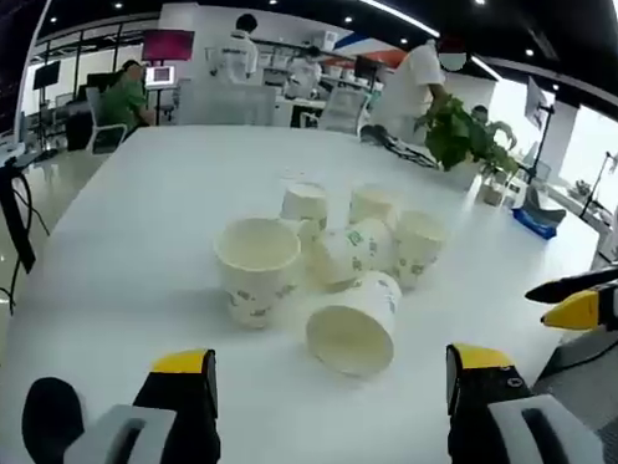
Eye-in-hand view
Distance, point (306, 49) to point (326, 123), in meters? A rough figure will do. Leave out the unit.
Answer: 3.4
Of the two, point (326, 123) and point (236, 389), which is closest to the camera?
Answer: point (236, 389)
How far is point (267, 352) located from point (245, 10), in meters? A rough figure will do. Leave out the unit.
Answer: 5.6
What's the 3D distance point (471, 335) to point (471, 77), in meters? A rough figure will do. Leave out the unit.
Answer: 6.7
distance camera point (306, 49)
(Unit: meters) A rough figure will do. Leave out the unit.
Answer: 4.5
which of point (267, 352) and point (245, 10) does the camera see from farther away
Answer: point (245, 10)
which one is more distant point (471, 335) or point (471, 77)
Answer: point (471, 77)
